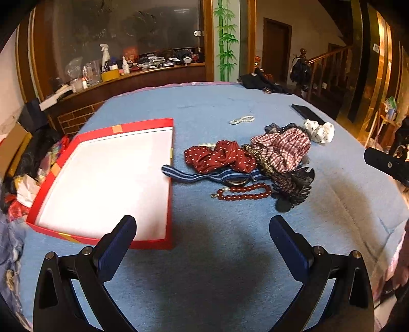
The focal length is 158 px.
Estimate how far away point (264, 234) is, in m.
0.168
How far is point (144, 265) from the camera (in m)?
0.142
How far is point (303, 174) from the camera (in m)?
0.205
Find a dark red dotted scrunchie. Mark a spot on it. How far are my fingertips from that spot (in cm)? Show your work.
Where the fingertips would meet: pixel (203, 212), depth ≈ 13.1 cm
Dark red dotted scrunchie: pixel (220, 156), depth ≈ 20.1 cm
Ahead = object depth - fingertip depth = 20.1 - 13.1 = 7.0 cm
Right of the fingertips ≈ 2.2 cm
Down from the fingertips ≈ -5.4 cm
Total distance = √(ahead² + right² + down²) = √(7.0² + 2.2² + (-5.4)²) = 9.1 cm
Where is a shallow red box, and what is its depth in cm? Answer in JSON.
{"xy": [102, 179], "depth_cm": 22.9}
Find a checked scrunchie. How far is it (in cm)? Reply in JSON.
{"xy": [284, 148], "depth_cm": 19.8}
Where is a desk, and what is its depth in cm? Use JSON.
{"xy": [217, 268], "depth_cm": 14.2}
